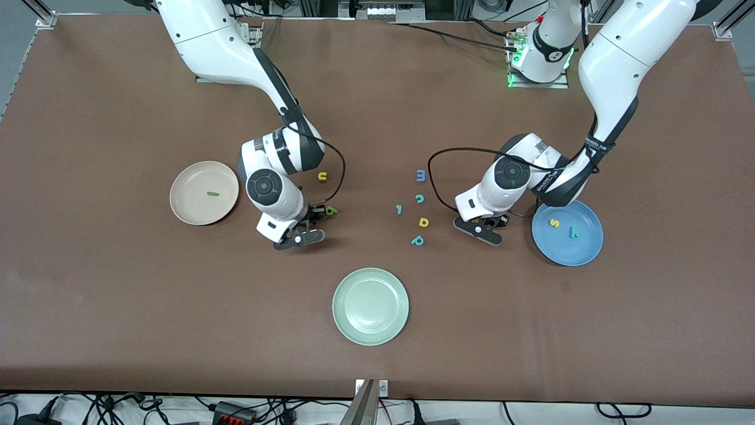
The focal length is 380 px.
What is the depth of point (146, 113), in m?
1.23
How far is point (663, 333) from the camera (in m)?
1.01
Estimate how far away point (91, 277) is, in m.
1.06
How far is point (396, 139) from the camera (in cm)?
119.3
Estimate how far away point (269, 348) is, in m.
1.00
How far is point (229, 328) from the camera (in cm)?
101.1
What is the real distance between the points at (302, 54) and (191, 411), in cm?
110.4
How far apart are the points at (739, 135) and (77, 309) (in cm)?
200.0
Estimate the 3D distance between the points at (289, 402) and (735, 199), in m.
1.38
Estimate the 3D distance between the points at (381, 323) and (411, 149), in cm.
52.6
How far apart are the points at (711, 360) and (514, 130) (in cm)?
79.8
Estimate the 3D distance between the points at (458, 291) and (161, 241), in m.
0.84
